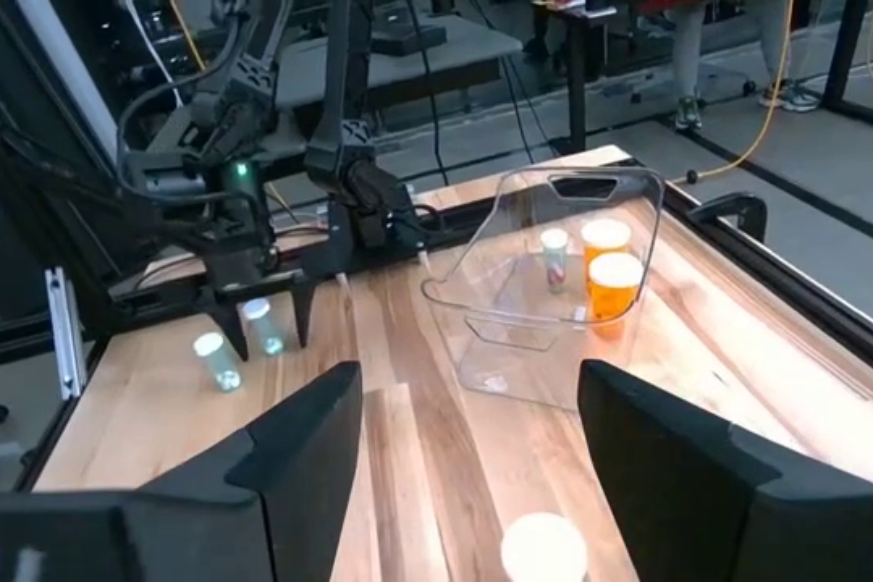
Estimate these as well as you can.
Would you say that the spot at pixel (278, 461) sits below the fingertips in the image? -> Yes.
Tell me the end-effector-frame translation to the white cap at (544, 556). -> 5.1 cm to the right / 17.7 cm down / 11.5 cm forward.
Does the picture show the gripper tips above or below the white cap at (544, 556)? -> Above.
